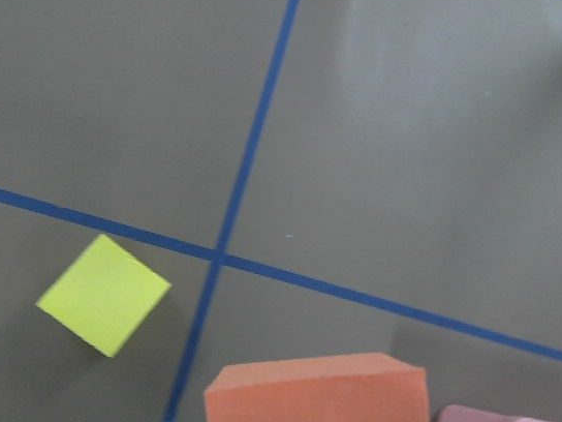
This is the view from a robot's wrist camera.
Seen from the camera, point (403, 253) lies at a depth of 45.7 centimeters.
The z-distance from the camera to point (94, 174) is 39.7 centimeters.
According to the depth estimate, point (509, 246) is 48.9 centimeters from the camera.
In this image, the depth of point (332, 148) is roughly 45.7 centimeters.
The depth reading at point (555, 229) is 50.8 centimeters.
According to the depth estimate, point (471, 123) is 50.3 centimeters from the camera.
